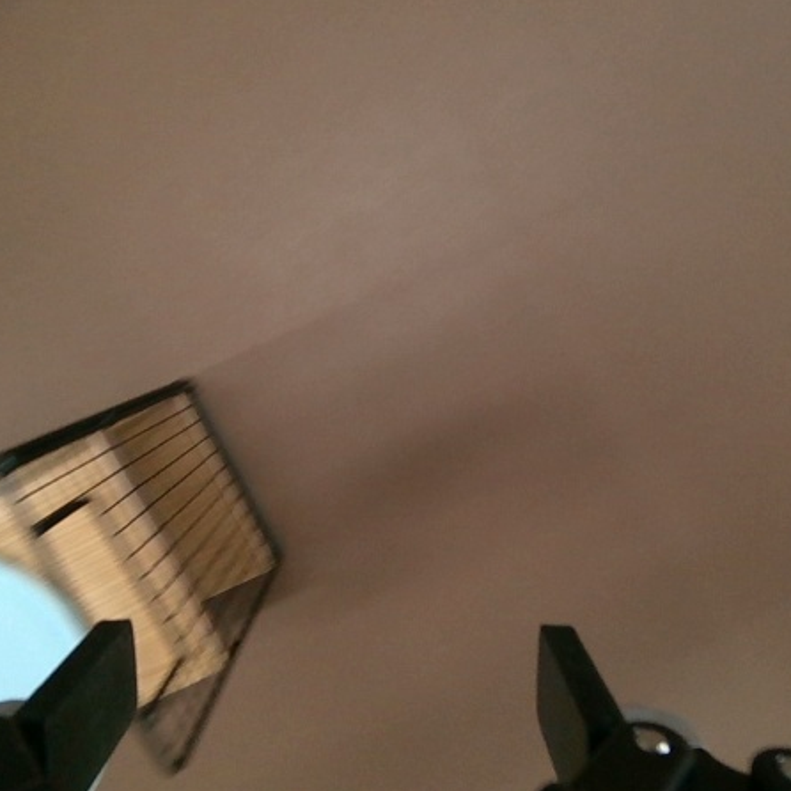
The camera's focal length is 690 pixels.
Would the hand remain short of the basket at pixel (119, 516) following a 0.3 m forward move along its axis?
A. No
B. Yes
A
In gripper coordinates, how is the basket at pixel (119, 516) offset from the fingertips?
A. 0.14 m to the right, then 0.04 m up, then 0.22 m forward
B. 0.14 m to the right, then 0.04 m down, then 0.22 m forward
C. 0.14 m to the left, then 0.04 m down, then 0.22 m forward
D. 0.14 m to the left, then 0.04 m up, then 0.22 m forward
C
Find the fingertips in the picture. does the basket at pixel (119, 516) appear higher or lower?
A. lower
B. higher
B
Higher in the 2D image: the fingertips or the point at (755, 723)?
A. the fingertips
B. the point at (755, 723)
A
